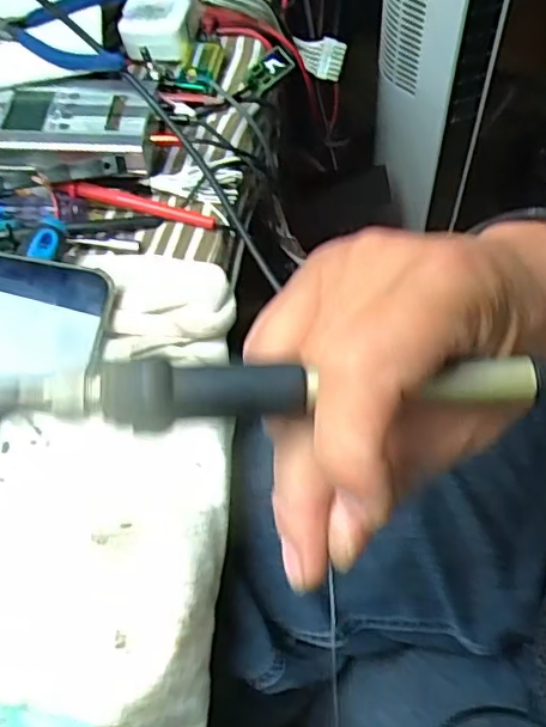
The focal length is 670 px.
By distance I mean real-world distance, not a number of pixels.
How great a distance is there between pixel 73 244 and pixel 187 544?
197 millimetres

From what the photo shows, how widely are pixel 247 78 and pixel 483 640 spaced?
0.383 metres

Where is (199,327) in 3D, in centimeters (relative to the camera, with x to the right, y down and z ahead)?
(-4.0, -2.0, 36.4)

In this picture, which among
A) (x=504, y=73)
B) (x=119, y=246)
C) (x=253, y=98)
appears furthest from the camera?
(x=504, y=73)

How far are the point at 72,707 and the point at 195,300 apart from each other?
0.204m

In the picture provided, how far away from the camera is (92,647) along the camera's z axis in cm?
30.4

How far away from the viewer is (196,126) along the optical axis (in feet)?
1.400

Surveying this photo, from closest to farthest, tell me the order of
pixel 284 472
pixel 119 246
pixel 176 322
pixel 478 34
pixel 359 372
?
pixel 359 372
pixel 284 472
pixel 176 322
pixel 119 246
pixel 478 34

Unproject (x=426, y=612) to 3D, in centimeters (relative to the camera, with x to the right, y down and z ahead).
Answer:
(9.0, 14.6, 39.0)

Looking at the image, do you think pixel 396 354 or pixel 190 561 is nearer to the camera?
pixel 396 354

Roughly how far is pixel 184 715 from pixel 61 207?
0.287 meters

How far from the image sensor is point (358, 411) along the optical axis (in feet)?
0.537

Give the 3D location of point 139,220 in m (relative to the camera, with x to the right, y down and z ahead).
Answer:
(-0.082, -0.087, 0.412)

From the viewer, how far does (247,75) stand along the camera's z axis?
17.79 inches

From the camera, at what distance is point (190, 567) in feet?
1.048

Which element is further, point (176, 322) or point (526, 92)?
point (526, 92)

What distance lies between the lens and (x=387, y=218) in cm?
79.4

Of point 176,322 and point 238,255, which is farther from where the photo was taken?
point 238,255

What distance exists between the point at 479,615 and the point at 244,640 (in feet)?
0.433

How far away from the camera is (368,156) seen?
102.8 cm

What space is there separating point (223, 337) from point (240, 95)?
186 millimetres

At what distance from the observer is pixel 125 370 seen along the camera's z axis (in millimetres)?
173

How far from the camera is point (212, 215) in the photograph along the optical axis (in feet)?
1.363
